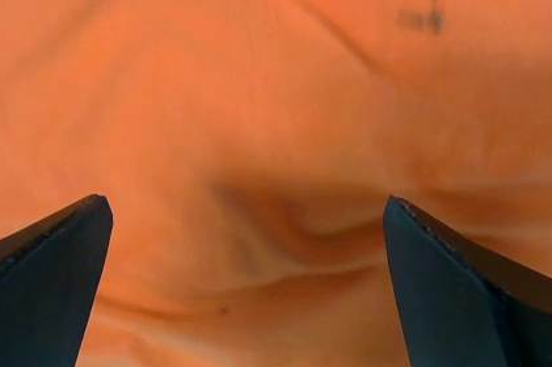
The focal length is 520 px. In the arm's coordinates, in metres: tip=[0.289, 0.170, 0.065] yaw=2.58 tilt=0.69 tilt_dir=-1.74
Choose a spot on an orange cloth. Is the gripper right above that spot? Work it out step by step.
Orange cloth: at (245, 37)
Where the gripper would land: (294, 161)
Error right in the picture ≈ -0.019 m
Error up in the picture ≈ 0.047 m
Picture right, in the arm's axes = (cos(yaw), sin(yaw)) = (cos(2.58), sin(2.58)) = (-0.846, 0.533)
Picture up, in the arm's axes = (-sin(yaw), cos(yaw)) = (-0.533, -0.846)
Move = error right × picture right + error up × picture up = -0.019 × (-0.846, 0.533) + 0.047 × (-0.533, -0.846) = (-0.009, -0.050) m
Target = tip + move = (0.289, 0.170) + (-0.009, -0.050) = (0.280, 0.120) m
Distance to move = √((-0.009)² + (-0.050)²) = 0.051 m
Lined up (within 0.02 m)? 0.051 ≥ 0.02, so no
